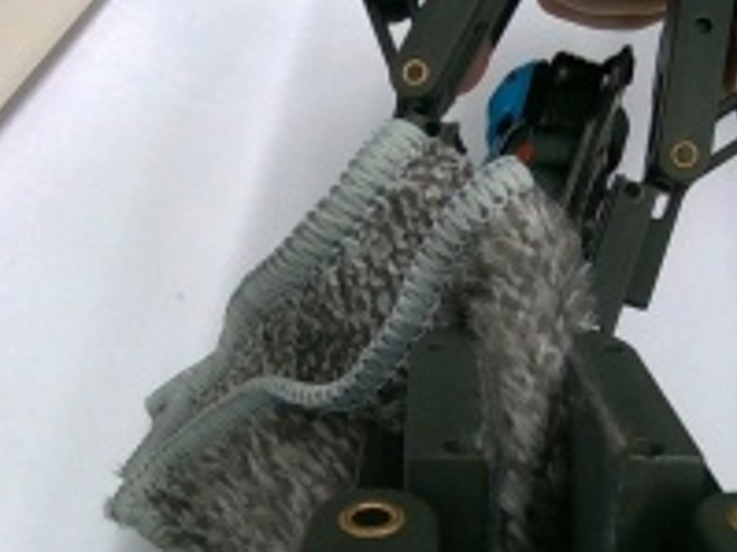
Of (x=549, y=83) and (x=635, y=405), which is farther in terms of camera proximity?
(x=549, y=83)

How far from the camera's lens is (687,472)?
72mm

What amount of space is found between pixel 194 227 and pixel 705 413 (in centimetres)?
18.5

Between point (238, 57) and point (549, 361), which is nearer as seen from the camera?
point (549, 361)

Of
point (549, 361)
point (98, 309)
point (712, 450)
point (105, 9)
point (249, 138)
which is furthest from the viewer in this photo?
point (105, 9)

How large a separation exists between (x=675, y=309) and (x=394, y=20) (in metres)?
0.158

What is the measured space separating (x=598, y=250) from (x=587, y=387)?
0.214 ft

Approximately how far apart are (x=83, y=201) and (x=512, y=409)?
23.6 cm

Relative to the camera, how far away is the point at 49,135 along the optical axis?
311 millimetres

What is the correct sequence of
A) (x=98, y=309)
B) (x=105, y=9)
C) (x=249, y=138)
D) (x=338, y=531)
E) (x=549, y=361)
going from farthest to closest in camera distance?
(x=105, y=9) > (x=249, y=138) > (x=98, y=309) > (x=549, y=361) > (x=338, y=531)

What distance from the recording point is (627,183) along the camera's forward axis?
0.149 metres

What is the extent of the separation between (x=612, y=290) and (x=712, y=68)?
45 mm

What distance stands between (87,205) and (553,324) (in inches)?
8.97

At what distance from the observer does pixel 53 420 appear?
0.838ft

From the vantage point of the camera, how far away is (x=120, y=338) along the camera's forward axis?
10.60 inches

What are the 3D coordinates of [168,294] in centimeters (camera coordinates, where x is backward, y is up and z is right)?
(-27.7, -0.7, -6.6)

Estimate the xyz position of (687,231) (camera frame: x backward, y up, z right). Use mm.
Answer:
(-288, 16, 117)

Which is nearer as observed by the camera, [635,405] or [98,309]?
[635,405]

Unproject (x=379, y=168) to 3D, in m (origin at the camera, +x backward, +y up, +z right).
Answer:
(-0.136, 0.018, 0.002)

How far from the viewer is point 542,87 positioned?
0.537 ft

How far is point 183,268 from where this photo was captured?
28.2 cm

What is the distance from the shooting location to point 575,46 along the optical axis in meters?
0.329

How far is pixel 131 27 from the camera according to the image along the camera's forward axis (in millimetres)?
337
